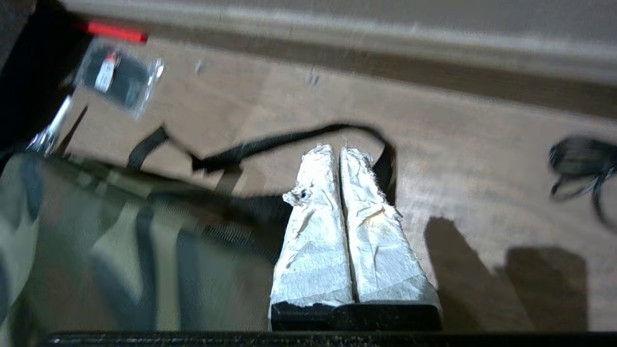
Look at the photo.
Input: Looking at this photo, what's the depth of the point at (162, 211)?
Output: 19.2 centimetres
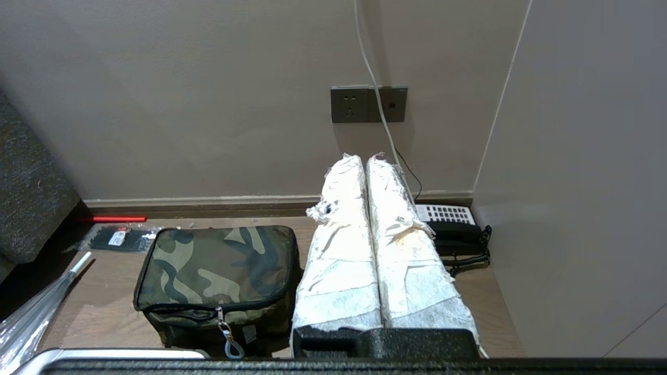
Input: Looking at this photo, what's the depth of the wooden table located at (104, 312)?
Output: 83.0 centimetres
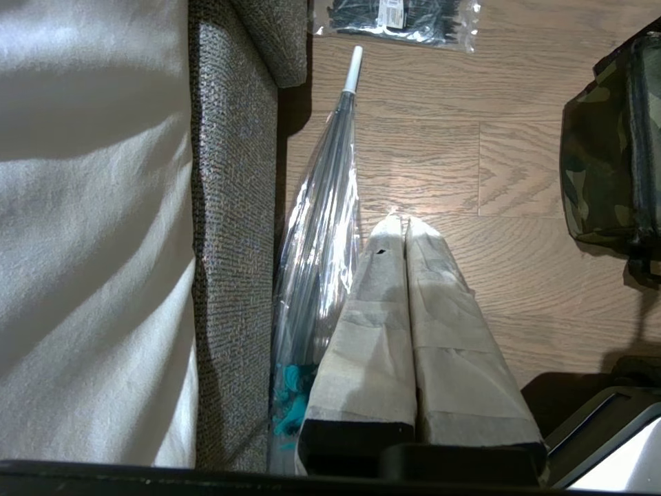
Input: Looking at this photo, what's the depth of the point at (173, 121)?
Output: 26.5 centimetres
